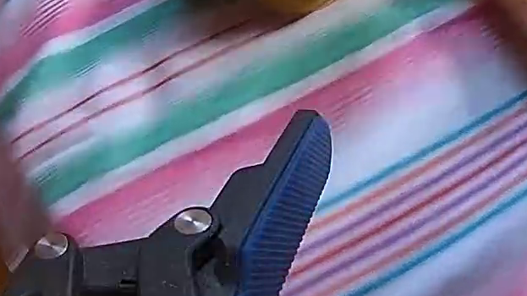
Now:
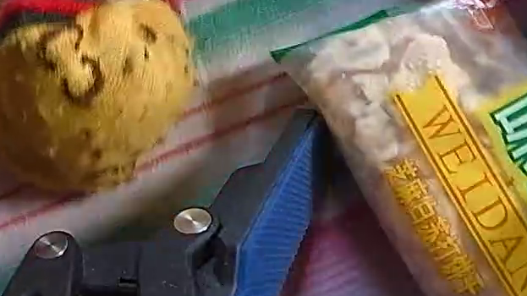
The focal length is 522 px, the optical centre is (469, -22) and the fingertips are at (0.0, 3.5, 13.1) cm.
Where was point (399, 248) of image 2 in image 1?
[516, 11]
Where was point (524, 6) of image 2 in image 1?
out of view
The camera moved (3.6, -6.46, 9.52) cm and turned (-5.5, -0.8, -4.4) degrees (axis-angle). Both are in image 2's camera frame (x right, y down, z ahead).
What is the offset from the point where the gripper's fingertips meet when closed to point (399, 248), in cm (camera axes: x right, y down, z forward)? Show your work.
Match in image 1: (516, 11)
Lens distortion: too large to triangulate
Estimated depth: about 10.3 cm
Right of the camera: about -1.5 cm
Down from the camera: about 5.9 cm
Offset = (right, down, depth) - fingertips = (-1.5, 5.9, 10.3) - (0.0, 3.5, 13.1) = (-1.5, 2.4, -2.8) cm
Between the fingers? maybe
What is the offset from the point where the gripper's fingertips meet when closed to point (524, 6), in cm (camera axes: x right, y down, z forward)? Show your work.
Match in image 1: out of view, so can't triangulate
Estimated depth: about 15.0 cm
Right of the camera = (x - centre x) * depth / focal length = (524 - 469) * 15.0 / 522 = 1.6 cm
Down from the camera = (y - centre y) * depth / focal length = (6 - (-22)) * 15.0 / 522 = 0.8 cm
Offset = (right, down, depth) - fingertips = (1.6, 0.8, 15.0) - (0.0, 3.5, 13.1) = (1.6, -2.7, 1.9) cm
Between the fingers? no
